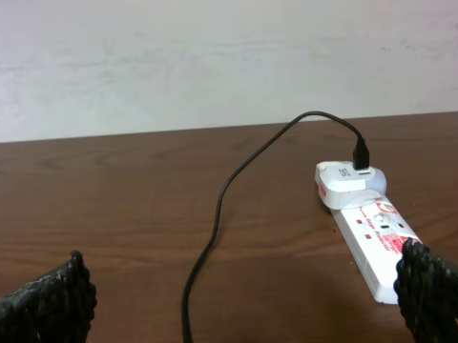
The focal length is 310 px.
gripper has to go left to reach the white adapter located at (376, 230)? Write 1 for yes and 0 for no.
0

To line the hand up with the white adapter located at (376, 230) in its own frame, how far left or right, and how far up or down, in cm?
right by 13.5; down by 10.8

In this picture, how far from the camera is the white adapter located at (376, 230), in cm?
30.1

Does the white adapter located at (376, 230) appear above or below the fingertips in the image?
above

